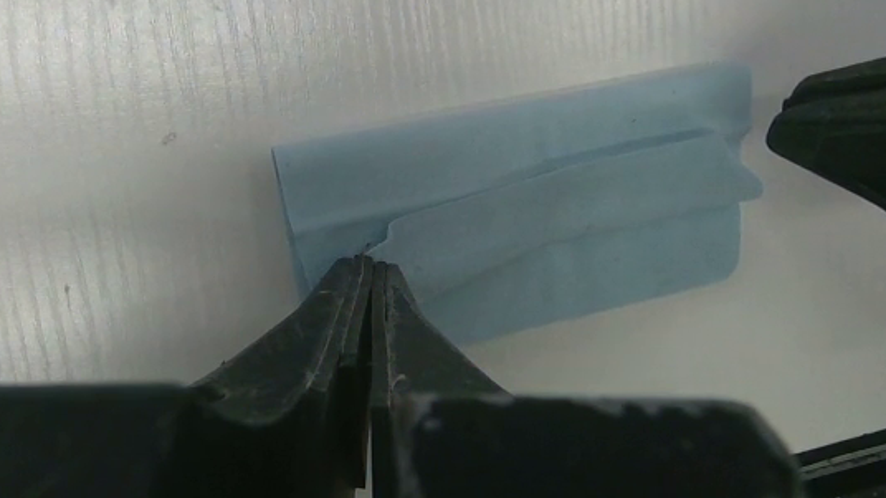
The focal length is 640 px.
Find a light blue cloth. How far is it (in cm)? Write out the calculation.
Pixel: (541, 210)
Edge pixels: (509, 103), (551, 321)
Apparent size = sqrt((551 - 509)^2 + (321 - 103)^2) = 222 px
Real size: about 6.5 cm
Distance = focal length * real size / apparent size = 640 * 6.5 / 222 = 18.7 cm
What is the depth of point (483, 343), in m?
0.184
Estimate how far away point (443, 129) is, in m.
0.171
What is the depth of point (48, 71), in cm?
14.6
